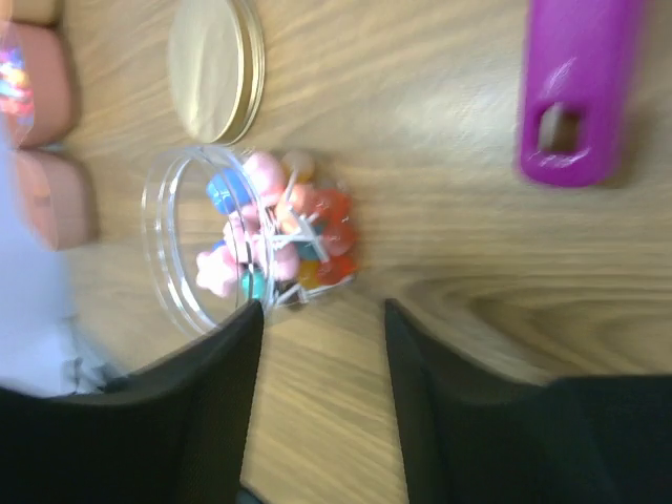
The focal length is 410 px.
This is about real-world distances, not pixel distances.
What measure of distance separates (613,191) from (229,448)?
124 mm

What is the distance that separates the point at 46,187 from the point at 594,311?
49.8 cm

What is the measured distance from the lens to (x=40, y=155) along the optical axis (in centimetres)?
45.0

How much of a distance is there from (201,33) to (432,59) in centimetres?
15.9

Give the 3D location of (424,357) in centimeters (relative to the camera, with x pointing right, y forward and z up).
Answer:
(1.9, 9.2, -2.3)

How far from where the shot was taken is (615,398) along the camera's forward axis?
0.109 feet

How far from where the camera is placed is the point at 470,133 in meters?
0.14

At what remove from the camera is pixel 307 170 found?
0.18 m

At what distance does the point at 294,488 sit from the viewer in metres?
0.27

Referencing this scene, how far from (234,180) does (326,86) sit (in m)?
0.06

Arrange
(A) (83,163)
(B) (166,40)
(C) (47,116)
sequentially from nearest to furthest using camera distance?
(B) (166,40), (C) (47,116), (A) (83,163)

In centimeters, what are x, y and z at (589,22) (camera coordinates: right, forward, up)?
(5.3, 8.6, 4.9)

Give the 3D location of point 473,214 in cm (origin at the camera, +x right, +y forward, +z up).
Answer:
(4.7, 14.4, 1.4)

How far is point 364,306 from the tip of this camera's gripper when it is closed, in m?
0.04

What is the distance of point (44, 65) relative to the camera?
1.313 ft

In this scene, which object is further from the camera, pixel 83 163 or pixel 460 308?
pixel 83 163

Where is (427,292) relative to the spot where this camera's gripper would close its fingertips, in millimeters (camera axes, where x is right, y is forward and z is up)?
(41, 14, 5)

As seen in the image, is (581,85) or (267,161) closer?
(581,85)

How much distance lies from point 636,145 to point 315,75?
12.7 cm

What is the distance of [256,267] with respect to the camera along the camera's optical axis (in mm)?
184

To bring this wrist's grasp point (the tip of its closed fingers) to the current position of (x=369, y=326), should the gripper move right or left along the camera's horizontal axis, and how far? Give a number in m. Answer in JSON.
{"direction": "right", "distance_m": 0.020}

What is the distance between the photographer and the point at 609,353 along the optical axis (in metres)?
0.12

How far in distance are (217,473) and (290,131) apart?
15.3 cm

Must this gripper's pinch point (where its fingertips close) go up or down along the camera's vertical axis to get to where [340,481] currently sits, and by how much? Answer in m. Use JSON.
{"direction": "down", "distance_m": 0.107}

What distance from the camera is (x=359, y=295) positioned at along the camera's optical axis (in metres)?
0.19

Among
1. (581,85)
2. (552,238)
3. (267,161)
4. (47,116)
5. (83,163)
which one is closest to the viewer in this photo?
(581,85)

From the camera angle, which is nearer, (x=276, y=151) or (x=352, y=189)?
(x=352, y=189)
